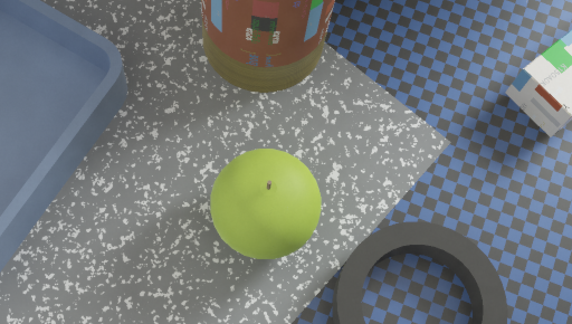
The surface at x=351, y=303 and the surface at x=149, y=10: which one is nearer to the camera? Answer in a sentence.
That's the surface at x=351, y=303.
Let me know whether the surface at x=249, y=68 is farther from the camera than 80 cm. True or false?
false
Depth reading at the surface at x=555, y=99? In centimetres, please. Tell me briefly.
Estimated at 58.8 cm.
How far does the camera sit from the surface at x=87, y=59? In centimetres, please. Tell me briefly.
Estimated at 60.7 cm.
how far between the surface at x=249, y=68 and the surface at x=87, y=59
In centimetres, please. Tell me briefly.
11.9 cm
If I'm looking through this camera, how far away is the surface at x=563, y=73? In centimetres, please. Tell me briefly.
Depth: 59.5 cm.
